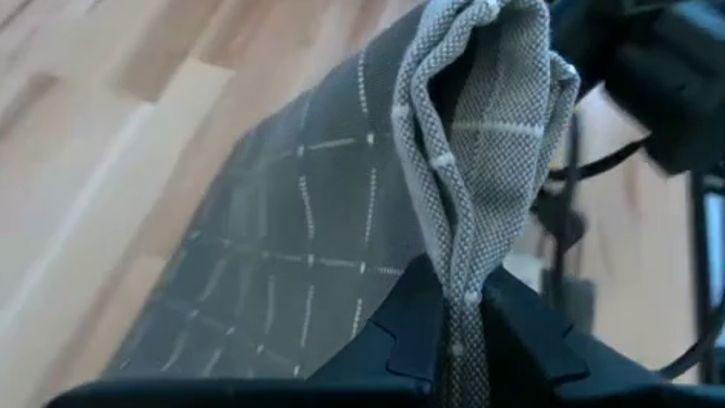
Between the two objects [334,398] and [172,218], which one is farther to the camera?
[172,218]

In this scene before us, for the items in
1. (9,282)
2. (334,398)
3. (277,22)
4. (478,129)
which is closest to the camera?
(334,398)

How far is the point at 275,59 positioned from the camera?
41.5 cm

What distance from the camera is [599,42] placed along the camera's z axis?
0.907 ft

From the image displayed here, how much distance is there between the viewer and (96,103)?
14.59 inches

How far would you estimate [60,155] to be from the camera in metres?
0.349

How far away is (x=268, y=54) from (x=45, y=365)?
269 millimetres

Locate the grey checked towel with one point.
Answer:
[361,209]

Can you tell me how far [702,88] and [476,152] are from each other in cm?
21.1

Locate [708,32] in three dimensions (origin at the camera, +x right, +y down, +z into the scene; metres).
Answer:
(0.174, -0.086, 0.236)

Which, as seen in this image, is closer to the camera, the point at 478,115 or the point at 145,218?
the point at 478,115

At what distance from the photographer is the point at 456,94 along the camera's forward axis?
99mm

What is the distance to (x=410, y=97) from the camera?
9.4cm

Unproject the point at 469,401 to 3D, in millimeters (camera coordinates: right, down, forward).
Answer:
(18, 33, 82)

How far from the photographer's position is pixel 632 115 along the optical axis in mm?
273

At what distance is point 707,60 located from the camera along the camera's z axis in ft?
0.774

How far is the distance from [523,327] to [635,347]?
346mm

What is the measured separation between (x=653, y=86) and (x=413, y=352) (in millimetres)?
252
